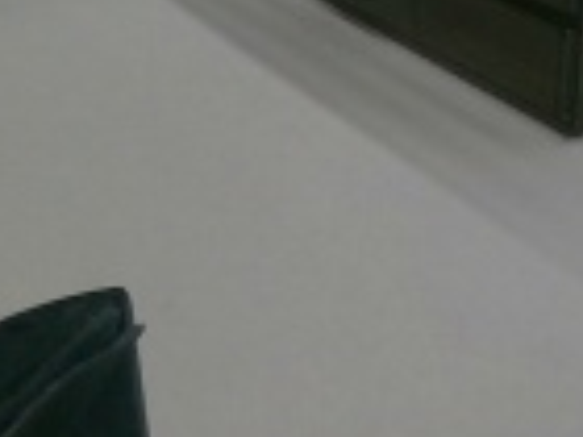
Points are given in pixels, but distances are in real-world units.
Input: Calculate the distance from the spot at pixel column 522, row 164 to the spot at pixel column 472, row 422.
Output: Around 10.3cm
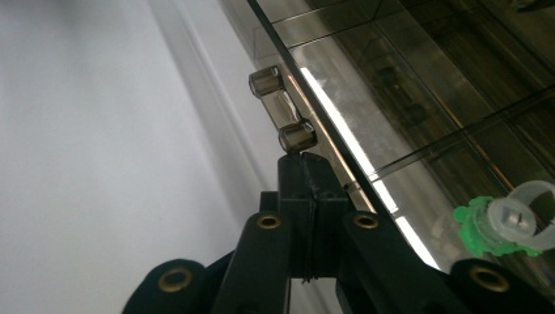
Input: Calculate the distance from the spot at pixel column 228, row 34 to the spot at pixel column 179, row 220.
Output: Around 11.7cm
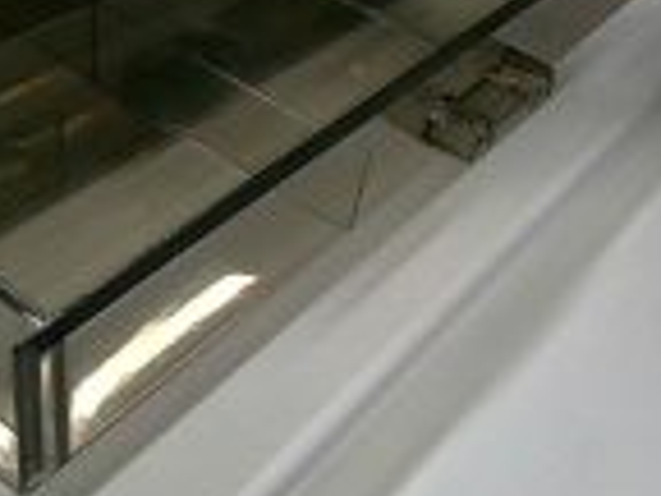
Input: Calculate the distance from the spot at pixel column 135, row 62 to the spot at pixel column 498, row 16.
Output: Around 8.5cm
